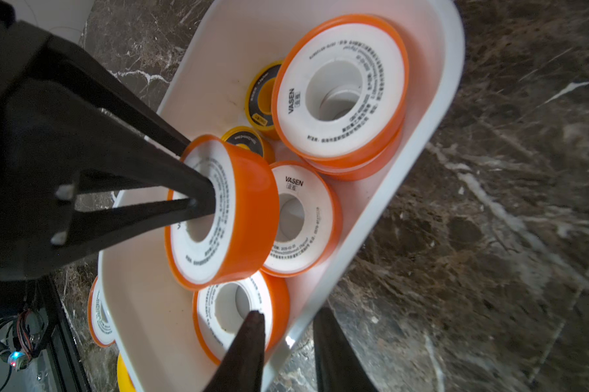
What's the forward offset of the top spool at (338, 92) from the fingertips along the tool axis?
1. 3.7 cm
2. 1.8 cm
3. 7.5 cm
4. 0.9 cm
3. 7.5 cm
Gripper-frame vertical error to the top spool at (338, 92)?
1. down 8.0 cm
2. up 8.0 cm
2. up 8.0 cm
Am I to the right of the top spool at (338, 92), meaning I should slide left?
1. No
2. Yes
1. No
